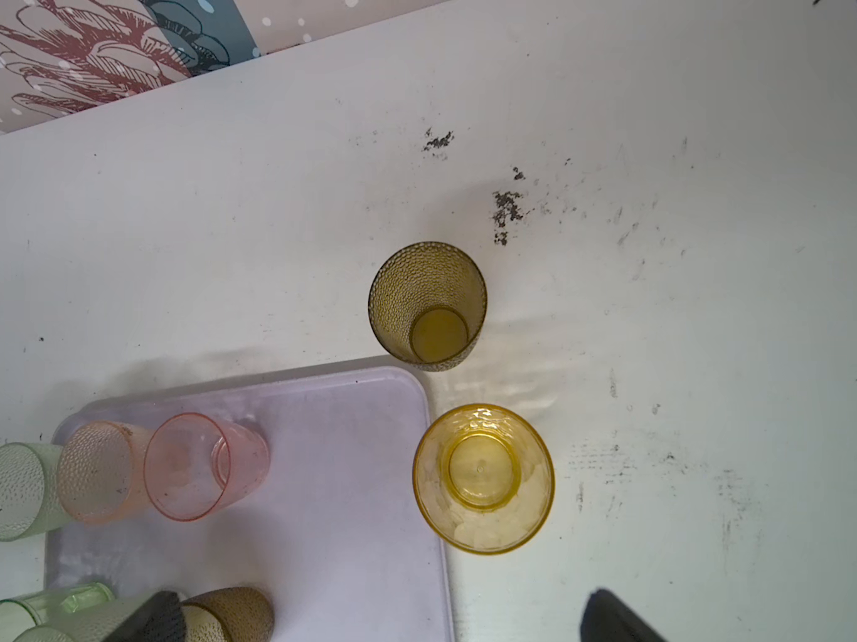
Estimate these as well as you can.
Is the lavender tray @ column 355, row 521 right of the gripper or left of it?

Left

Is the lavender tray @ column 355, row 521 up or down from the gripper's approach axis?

Down

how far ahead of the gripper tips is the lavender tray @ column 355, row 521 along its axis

20.0 cm

